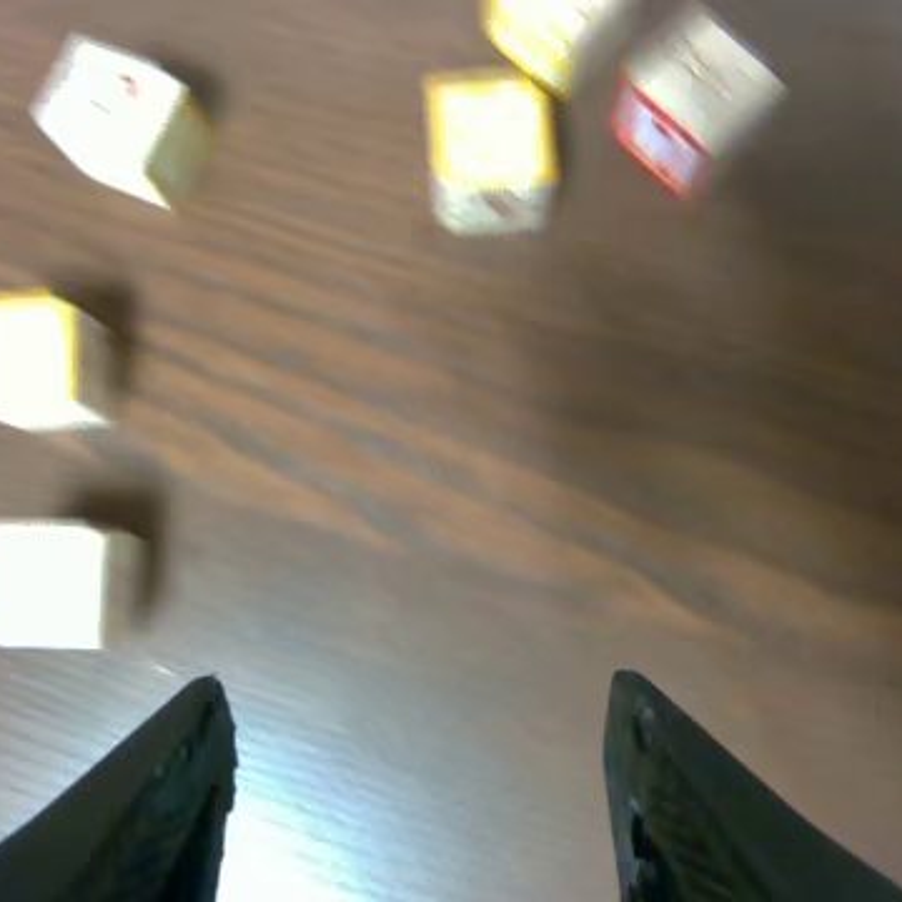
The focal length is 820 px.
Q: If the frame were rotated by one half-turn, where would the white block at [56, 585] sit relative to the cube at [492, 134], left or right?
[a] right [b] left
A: a
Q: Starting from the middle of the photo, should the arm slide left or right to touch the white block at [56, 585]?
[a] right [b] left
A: b
